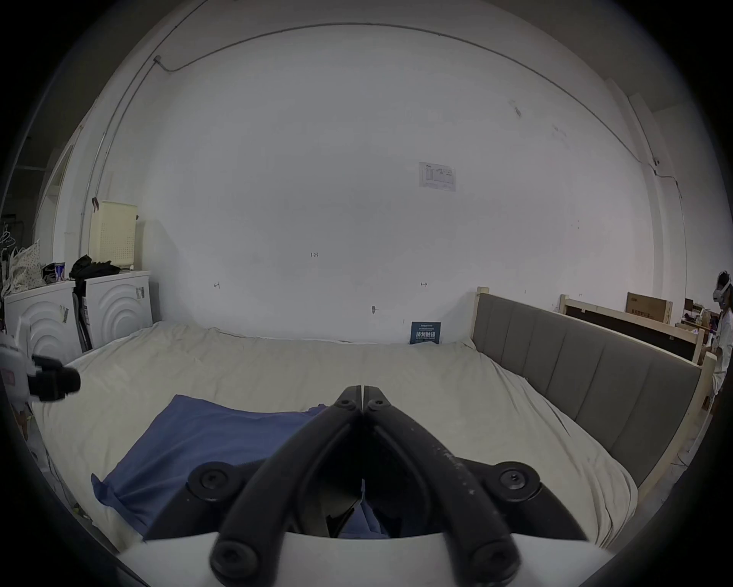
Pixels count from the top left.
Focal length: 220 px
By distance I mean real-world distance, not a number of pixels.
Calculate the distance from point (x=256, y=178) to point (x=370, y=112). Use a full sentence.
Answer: The direct distance between point (x=256, y=178) and point (x=370, y=112) works out to 81.3 cm.
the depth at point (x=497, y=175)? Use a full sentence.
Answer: The estimated depth of point (x=497, y=175) from the camera is 111.6 cm.
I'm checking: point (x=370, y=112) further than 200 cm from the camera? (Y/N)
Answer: N
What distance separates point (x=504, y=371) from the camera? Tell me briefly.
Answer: The scene depth at point (x=504, y=371) is 73.0 cm.
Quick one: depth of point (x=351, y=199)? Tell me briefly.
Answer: From the lens, point (x=351, y=199) is about 112.4 cm away.
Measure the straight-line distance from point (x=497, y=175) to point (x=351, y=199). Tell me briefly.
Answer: Between point (x=497, y=175) and point (x=351, y=199), the distance is 97.2 cm.
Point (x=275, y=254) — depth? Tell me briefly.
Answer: The distance between the lens and point (x=275, y=254) is 115.2 cm.
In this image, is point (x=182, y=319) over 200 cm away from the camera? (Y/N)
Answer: N
